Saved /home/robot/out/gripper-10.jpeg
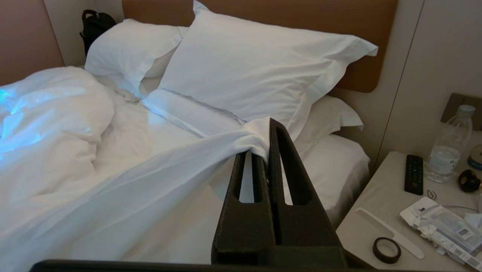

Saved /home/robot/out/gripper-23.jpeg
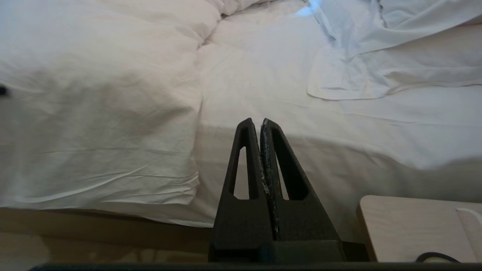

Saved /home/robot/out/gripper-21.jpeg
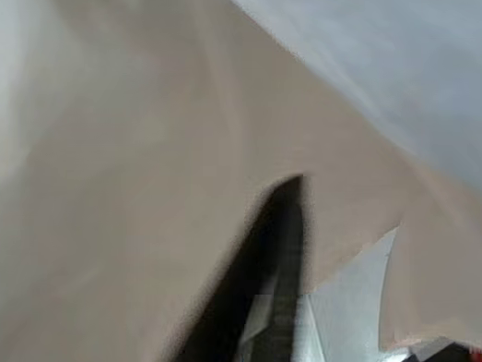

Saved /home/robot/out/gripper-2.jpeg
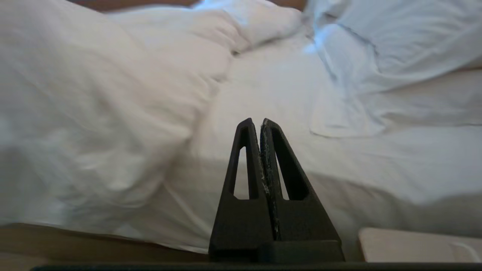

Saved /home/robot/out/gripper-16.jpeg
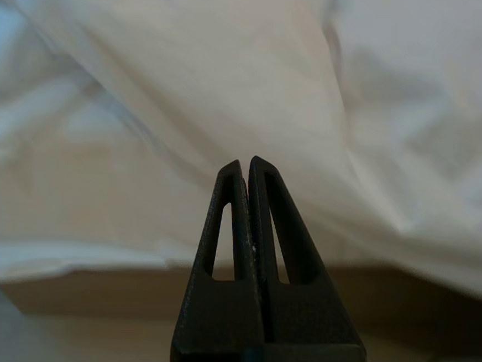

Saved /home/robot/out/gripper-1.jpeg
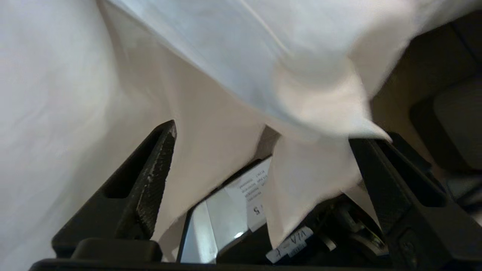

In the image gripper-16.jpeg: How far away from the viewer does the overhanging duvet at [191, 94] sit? 30.1 cm
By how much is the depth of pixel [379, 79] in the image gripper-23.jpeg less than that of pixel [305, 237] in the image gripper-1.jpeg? 6.1 cm
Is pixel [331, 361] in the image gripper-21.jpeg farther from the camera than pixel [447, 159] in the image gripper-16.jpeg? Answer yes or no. yes
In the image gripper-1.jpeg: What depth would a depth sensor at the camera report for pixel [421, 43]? 77.7 cm
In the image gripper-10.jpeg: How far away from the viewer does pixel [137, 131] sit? 97.8 cm
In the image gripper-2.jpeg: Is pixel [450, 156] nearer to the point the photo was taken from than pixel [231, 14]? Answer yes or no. yes
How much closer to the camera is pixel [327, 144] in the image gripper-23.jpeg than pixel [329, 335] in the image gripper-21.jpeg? 8.0 cm
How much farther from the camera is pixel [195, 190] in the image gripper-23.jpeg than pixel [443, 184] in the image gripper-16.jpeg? 10.8 cm
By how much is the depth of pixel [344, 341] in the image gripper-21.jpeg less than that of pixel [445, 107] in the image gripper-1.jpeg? 21.9 cm
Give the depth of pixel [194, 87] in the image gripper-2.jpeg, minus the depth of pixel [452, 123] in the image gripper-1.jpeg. -16.3 cm
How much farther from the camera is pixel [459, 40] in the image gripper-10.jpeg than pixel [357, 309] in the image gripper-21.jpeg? 20.3 cm
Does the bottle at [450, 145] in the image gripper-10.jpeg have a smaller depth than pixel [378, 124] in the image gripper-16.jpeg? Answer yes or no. no
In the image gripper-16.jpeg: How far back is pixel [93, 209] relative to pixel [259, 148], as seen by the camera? 20.1 cm
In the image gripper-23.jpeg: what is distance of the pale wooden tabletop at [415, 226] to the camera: 28.8 cm
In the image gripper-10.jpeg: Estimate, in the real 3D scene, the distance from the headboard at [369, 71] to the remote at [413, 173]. 35.8 cm
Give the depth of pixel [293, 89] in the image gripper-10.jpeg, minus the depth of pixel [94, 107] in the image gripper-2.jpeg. 34.1 cm
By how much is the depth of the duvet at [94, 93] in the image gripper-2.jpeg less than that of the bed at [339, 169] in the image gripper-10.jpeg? 36.4 cm
